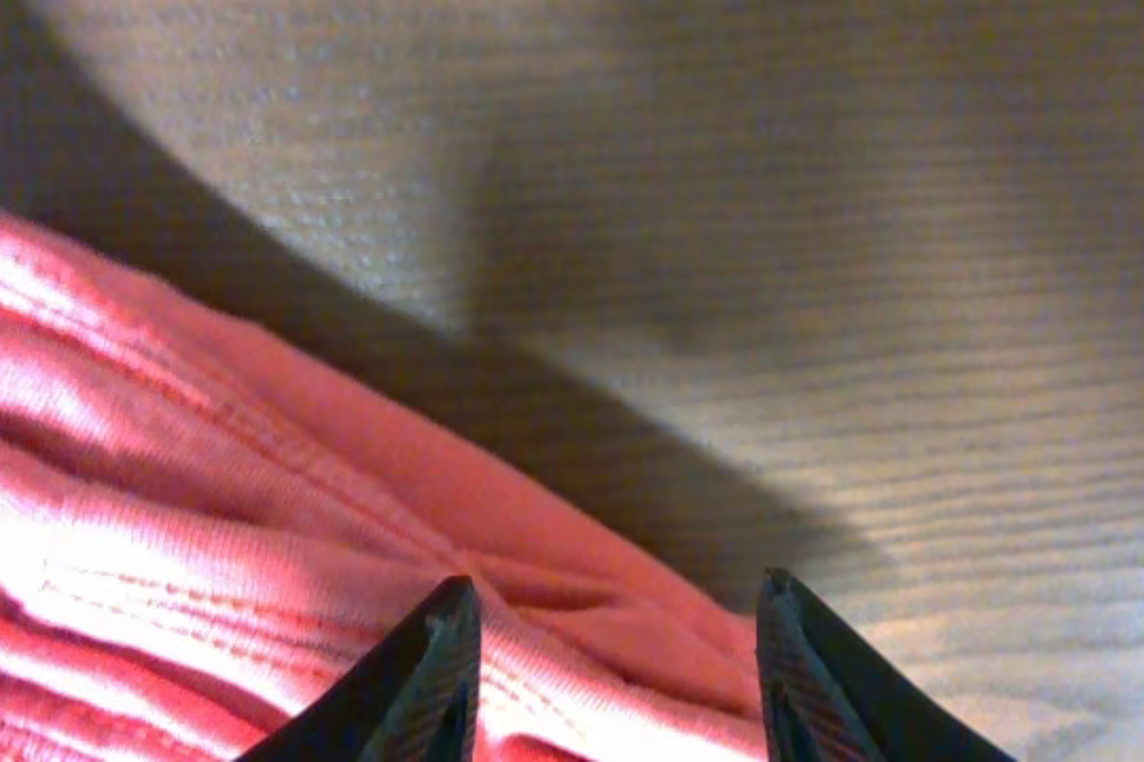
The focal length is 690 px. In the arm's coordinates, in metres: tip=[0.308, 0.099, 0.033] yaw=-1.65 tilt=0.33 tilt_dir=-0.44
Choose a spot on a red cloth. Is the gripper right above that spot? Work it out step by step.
Red cloth: pixel (212, 511)
Where the gripper would land: (592, 542)
Error right in the image ≈ -0.063 m
Error up in the image ≈ 0.011 m
Image right, in the arm's axes = (cos(yaw), sin(yaw)) = (cos(-1.65), sin(-1.65)) = (-0.079, -0.997)
Image up, in the arm's axes = (-sin(yaw), cos(yaw)) = (0.997, -0.079)
Move = error right × image right + error up × image up = -0.063 × (-0.079, -0.997) + 0.011 × (0.997, -0.079) = (0.016, 0.062) m
Goal = tip + move = (0.308, 0.099) + (0.016, 0.062) = (0.324, 0.161) m
Distance to move = √(0.016² + 0.062²) = 0.064 m
Lined up (within 0.02 m)? 0.064 ≥ 0.02, so no
